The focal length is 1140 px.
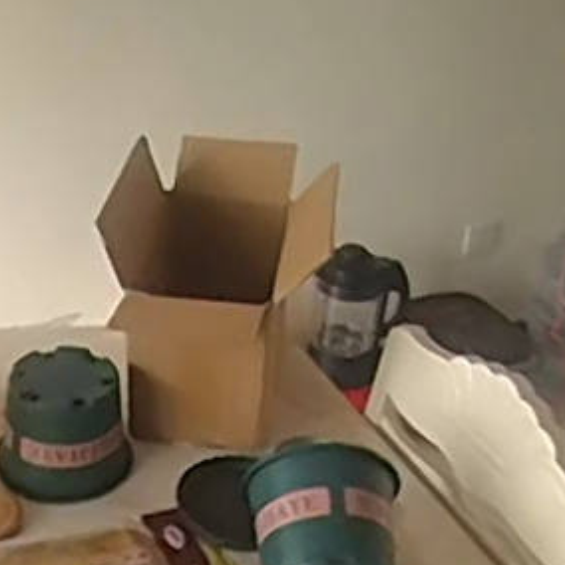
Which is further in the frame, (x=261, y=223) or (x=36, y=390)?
(x=261, y=223)

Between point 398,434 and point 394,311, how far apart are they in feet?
3.712

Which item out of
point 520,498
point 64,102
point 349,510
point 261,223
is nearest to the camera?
point 349,510

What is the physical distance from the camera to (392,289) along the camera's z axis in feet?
7.670

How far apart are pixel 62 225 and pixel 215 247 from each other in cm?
110.4

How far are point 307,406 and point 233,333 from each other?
23.8cm

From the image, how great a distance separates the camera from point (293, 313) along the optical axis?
234.9cm

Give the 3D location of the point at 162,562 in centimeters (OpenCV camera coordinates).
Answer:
(-11.1, 25.7, 104.5)

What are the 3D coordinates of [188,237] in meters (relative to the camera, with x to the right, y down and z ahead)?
(-0.112, -0.053, 1.341)

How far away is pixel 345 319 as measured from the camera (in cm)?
239.2

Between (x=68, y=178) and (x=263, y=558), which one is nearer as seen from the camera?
(x=263, y=558)

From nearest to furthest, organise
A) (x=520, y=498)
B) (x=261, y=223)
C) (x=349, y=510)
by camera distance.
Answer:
(x=349, y=510) < (x=520, y=498) < (x=261, y=223)

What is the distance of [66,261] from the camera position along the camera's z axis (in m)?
2.411

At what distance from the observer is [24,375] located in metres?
1.116

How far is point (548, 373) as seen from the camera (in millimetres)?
2814

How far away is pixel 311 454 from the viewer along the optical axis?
1010 millimetres

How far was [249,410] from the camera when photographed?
1.203 metres

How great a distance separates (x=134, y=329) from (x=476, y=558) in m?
0.412

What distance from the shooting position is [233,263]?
134.4cm

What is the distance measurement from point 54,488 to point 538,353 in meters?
1.852

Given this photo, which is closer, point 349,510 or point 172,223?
point 349,510

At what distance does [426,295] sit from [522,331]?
258 mm

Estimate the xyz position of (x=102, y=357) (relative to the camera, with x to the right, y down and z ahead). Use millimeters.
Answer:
(-185, 77, 1165)
